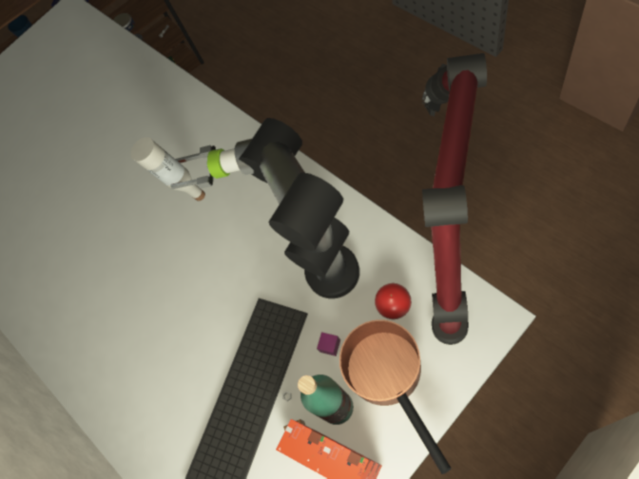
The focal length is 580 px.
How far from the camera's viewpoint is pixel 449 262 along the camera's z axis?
1.02 m

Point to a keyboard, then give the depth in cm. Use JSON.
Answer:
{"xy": [248, 393], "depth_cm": 132.5}

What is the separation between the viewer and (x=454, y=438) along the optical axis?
74.48 inches

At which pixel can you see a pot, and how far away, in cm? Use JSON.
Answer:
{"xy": [387, 373], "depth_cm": 129.2}

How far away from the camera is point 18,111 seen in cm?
185.0

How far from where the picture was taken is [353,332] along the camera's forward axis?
4.114 ft

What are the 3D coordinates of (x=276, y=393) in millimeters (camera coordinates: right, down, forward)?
(-97, 348, 1316)

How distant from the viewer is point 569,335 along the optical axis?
1.94 meters

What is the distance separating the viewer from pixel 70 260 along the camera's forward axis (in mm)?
1587

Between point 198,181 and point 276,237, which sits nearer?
point 198,181

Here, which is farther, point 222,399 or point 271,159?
point 222,399

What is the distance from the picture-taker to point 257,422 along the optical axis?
1.29 metres

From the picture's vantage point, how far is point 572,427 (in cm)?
183.3

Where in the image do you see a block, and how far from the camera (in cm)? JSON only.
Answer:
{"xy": [328, 344], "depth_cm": 130.9}

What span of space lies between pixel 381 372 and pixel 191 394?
0.45 meters

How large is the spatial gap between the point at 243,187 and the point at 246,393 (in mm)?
546

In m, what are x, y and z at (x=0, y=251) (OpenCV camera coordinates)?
(-0.894, 0.033, 1.648)

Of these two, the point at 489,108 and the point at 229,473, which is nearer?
the point at 229,473

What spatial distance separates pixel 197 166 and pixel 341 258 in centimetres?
55.5

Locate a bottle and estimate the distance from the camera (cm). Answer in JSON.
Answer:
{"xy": [325, 398], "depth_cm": 108.3}

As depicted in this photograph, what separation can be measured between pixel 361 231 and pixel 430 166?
956 millimetres
